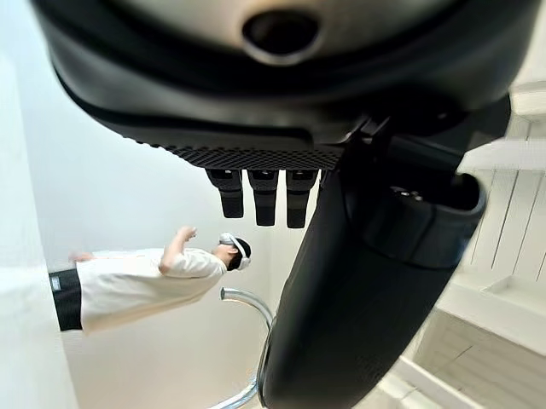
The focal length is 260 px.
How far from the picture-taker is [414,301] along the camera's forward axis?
68 millimetres

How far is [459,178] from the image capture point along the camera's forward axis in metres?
0.061

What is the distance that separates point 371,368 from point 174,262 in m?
1.054

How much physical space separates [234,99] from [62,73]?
40 mm

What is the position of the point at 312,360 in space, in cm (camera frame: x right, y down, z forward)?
(0.8, 4.4, 7.9)

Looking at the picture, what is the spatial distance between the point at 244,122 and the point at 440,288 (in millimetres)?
67

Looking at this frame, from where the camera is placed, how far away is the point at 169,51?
0.049m

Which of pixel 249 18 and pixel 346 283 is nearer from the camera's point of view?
pixel 249 18

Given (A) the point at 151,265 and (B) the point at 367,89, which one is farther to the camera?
(A) the point at 151,265

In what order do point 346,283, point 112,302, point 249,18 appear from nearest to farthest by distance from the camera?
point 249,18
point 346,283
point 112,302

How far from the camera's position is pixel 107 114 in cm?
6.4

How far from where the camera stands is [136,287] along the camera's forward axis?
1042 millimetres

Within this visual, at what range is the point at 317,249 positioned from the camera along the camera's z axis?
0.072 meters

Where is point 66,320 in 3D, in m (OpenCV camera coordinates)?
(-0.825, 0.401, 0.974)

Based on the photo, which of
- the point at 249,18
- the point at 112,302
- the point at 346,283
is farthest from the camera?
the point at 112,302

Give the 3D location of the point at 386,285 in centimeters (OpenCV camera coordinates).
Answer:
(2.5, 1.8, 6.4)

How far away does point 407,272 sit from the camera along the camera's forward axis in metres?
0.063

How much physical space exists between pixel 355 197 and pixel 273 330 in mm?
62

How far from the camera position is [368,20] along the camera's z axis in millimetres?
43

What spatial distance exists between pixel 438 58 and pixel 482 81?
12mm

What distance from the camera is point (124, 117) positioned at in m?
0.062

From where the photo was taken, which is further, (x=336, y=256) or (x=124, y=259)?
(x=124, y=259)
